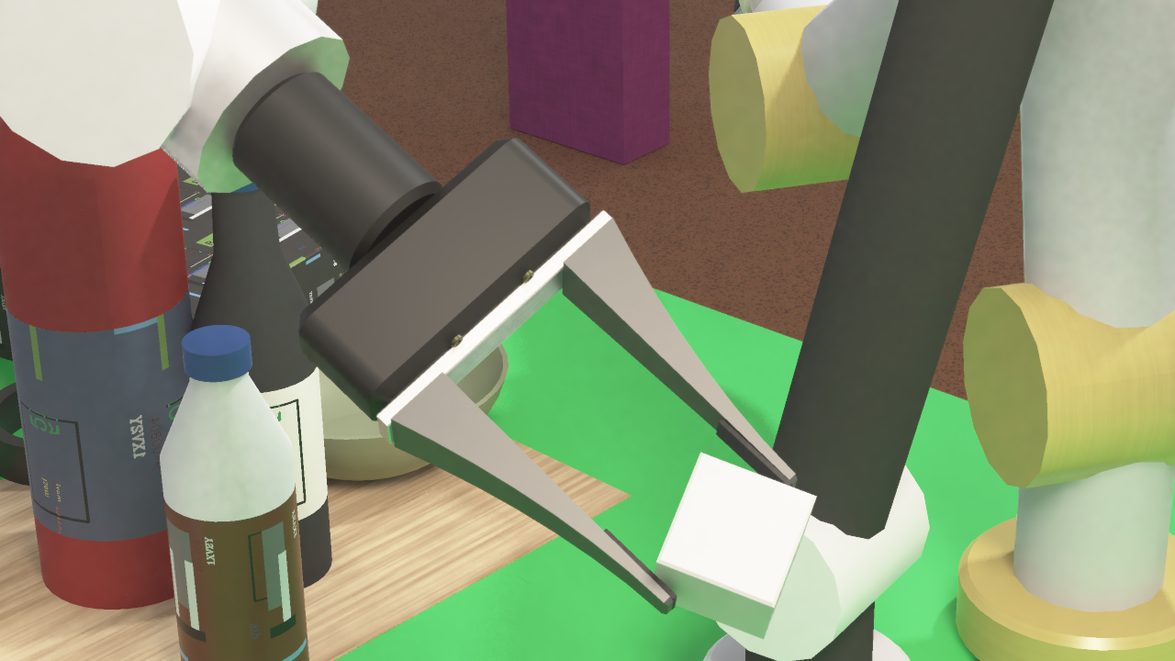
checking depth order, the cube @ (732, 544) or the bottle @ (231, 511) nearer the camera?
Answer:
the cube
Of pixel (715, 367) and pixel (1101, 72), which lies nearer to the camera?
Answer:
pixel (1101, 72)
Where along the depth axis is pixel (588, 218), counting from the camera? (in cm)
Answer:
86.6cm
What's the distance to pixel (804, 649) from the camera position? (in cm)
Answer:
106.8cm
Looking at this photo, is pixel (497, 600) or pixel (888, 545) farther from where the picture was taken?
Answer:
pixel (497, 600)
